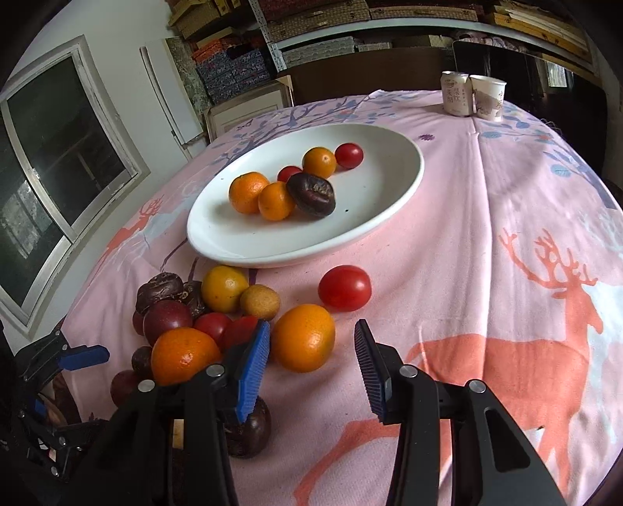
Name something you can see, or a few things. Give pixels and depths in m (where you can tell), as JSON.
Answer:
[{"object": "red tomato", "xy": [345, 287], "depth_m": 0.140}, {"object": "white plate", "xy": [389, 202]}, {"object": "orange", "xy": [303, 343], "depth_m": 0.113}, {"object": "dark passion fruit", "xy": [312, 194], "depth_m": 0.194}]

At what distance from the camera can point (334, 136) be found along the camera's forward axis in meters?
0.299

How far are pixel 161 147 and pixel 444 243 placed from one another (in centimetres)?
157.8

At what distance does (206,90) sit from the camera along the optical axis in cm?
124.1

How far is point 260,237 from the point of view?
22.4cm

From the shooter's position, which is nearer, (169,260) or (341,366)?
(341,366)

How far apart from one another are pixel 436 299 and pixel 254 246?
0.157 metres

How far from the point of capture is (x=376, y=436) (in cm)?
9.6

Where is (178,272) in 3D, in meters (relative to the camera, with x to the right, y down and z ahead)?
(-0.151, 0.008, 0.239)

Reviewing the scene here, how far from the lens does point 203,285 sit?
0.165 metres

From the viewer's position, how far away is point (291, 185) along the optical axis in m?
0.197

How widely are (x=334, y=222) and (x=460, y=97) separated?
1.287 ft

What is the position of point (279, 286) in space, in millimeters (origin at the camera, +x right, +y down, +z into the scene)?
(-26, 17, 185)

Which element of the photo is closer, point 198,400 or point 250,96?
point 198,400

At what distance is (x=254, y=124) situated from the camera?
23.91 inches

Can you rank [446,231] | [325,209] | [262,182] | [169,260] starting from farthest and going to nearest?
[169,260]
[262,182]
[325,209]
[446,231]

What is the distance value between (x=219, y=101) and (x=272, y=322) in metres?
1.766

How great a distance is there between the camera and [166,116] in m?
1.073
